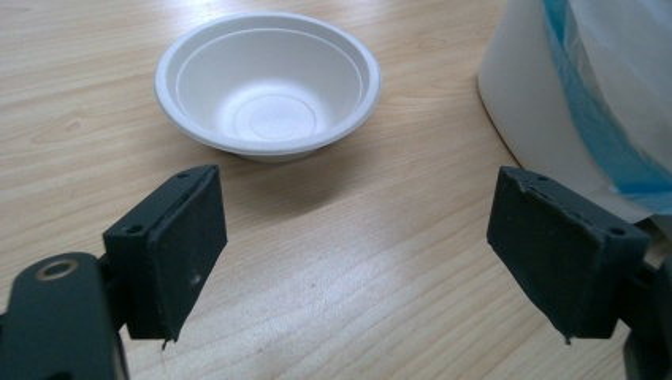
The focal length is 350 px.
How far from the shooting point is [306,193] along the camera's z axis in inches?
8.32

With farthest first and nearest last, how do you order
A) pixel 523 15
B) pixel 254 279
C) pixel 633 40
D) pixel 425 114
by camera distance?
1. pixel 425 114
2. pixel 523 15
3. pixel 254 279
4. pixel 633 40

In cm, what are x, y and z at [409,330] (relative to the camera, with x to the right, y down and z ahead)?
(3.7, 7.0, 17.1)

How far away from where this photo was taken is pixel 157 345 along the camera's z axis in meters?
0.157

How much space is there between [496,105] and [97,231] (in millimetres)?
270

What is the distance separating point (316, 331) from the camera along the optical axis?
0.548ft

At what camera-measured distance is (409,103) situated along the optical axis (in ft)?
0.877

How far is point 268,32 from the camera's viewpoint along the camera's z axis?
245 millimetres

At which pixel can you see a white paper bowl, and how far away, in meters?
[267, 81], 0.266 meters

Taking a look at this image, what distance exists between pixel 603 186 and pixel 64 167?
315mm

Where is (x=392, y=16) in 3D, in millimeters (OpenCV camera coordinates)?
(56, -173, 340)

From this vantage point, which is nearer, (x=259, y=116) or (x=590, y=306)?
(x=590, y=306)

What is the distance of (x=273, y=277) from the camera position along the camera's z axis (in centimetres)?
18.0

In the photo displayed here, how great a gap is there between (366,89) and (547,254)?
0.495 ft

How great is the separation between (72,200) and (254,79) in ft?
0.471

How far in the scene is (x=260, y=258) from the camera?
186 mm

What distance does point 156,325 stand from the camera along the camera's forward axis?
0.071 meters

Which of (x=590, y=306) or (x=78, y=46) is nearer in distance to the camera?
(x=590, y=306)
